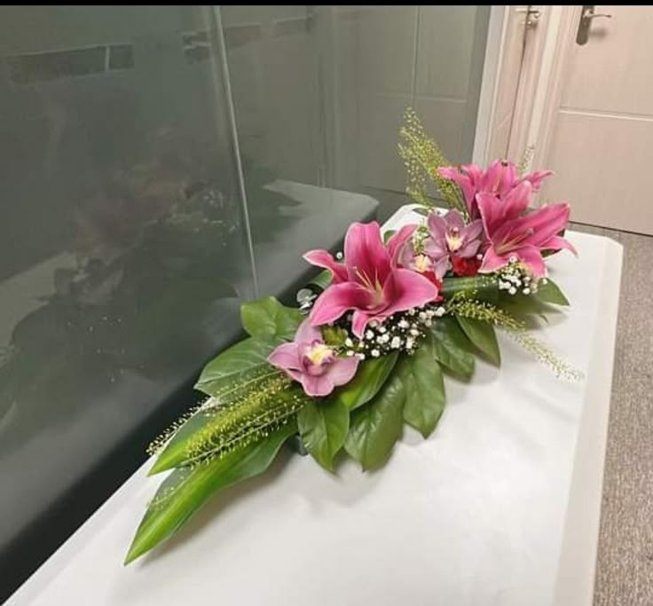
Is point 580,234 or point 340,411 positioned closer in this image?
point 340,411

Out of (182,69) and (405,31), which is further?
(405,31)

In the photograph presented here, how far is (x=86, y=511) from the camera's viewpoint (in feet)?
2.06

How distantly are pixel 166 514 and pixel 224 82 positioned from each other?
0.52 m

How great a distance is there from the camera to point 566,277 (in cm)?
92

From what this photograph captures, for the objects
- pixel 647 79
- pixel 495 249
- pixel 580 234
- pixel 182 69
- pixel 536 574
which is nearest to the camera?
pixel 536 574

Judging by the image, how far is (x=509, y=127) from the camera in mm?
2193

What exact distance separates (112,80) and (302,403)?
400mm

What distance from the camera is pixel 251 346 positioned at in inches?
25.3

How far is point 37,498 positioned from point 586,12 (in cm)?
268

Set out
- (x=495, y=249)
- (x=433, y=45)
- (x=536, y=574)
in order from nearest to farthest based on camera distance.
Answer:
(x=536, y=574) < (x=495, y=249) < (x=433, y=45)

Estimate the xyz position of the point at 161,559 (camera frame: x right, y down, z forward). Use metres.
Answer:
(-0.17, 0.26, 0.49)

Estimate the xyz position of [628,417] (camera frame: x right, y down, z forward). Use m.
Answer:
(0.91, 0.35, 1.49)

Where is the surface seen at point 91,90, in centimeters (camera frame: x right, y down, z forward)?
(-23, -21, 48)

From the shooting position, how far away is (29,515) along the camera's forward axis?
0.55 metres

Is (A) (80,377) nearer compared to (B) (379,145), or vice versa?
(A) (80,377)

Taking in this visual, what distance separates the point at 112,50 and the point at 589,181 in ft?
8.60

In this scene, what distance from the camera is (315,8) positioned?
2.63 ft

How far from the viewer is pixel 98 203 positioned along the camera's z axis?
0.52 metres

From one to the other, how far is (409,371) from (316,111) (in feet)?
1.69

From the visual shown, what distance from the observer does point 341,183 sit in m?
1.02

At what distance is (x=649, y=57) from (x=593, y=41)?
24 cm

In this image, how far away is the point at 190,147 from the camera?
625 millimetres
